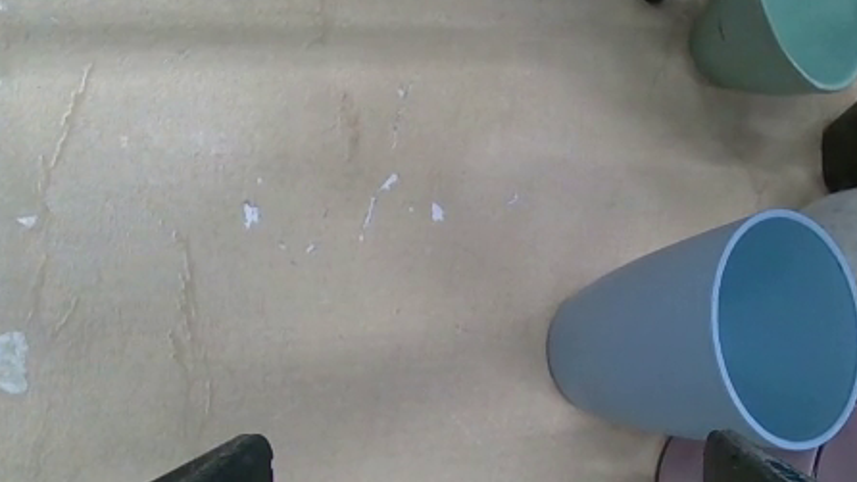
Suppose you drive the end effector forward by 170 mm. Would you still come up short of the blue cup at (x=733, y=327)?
No.

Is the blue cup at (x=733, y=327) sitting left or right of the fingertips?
Right.

